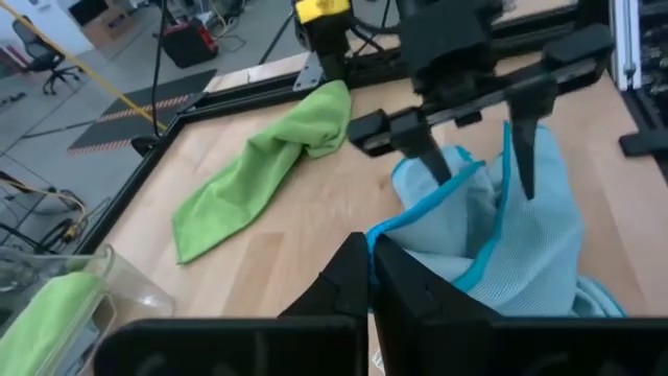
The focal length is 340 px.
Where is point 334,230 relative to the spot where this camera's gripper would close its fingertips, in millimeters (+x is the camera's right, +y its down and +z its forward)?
(-13, 27, 280)

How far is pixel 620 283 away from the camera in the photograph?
10.02 inches

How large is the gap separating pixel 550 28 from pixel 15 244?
331.2 cm

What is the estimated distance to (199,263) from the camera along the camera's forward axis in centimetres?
43.3

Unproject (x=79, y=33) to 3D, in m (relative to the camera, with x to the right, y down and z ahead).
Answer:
(-3.689, -2.250, 4.795)

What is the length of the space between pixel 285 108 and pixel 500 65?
35.5 centimetres

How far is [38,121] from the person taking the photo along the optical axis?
4278mm

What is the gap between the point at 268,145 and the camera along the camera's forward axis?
464mm

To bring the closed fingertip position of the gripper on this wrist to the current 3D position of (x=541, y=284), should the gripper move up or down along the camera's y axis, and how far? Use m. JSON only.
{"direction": "down", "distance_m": 0.048}

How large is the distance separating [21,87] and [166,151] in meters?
6.264

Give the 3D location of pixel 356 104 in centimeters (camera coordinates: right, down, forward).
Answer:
(3.2, -13.7, 54.0)

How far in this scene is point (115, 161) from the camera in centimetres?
278.3

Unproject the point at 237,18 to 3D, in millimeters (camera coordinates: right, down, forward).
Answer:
(-1206, -2095, 4078)

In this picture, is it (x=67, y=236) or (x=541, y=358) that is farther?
(x=67, y=236)

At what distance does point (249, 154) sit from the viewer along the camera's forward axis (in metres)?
0.462

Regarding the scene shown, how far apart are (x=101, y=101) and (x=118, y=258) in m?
4.545

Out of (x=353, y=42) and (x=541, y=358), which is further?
(x=353, y=42)

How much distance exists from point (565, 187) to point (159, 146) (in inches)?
26.30

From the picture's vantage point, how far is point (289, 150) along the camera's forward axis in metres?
0.473

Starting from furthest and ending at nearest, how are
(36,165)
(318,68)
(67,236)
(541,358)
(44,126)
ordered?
(44,126) > (36,165) > (67,236) > (318,68) > (541,358)

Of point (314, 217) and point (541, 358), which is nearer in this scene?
point (541, 358)

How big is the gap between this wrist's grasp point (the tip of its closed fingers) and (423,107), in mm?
181

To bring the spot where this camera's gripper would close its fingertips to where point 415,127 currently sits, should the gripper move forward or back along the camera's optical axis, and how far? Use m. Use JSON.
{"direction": "forward", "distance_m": 0.137}

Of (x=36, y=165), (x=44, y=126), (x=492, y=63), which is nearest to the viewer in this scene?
(x=492, y=63)

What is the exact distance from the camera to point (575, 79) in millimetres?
234

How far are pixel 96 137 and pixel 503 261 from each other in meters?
3.950

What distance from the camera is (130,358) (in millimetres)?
36
